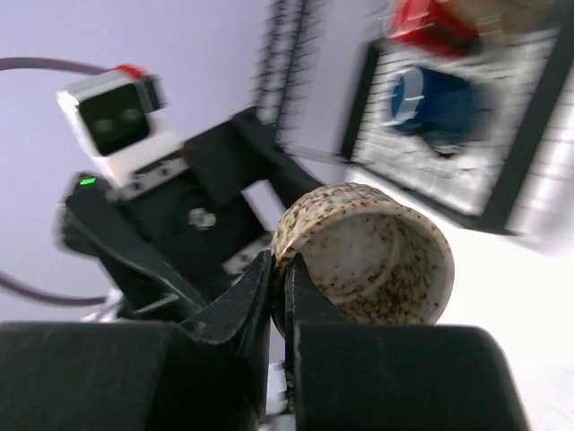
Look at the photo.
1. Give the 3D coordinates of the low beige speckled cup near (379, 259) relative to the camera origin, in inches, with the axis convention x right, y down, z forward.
[1.6, 0.9, 6.7]
